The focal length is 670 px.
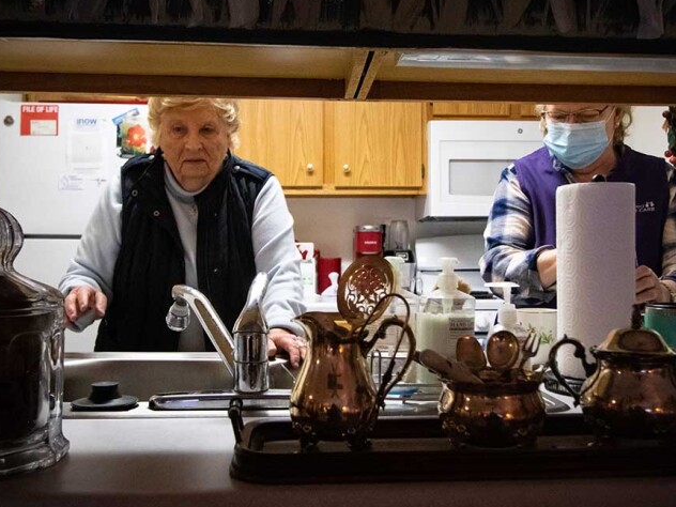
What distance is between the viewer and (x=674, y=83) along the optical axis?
1.11m

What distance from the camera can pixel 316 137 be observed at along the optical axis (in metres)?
3.28

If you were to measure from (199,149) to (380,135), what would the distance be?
1762mm

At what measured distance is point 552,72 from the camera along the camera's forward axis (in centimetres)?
100

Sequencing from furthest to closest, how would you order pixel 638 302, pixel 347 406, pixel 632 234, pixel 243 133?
pixel 243 133 > pixel 638 302 > pixel 632 234 > pixel 347 406

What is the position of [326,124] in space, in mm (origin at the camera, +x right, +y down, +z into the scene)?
(-55, -637, 3277)

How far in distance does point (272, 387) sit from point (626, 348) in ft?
2.32

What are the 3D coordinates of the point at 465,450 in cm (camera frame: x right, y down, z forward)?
(13, 20, 68)

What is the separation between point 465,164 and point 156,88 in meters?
2.34

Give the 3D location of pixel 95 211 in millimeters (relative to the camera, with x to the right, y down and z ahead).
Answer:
(-614, -108, 1708)

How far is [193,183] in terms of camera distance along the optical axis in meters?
1.69

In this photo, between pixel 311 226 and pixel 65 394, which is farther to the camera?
pixel 311 226

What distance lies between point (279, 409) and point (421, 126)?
8.42ft

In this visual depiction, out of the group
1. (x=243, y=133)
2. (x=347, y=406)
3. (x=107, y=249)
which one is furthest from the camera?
(x=243, y=133)

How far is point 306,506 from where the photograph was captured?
2.01ft

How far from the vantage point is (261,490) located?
630 mm

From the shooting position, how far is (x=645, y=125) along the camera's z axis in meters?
3.09

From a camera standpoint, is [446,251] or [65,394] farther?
[446,251]

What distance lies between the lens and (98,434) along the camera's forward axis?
830 millimetres

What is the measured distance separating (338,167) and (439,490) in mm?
2771

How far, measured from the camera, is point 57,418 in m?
0.74

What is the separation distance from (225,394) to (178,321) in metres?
0.16
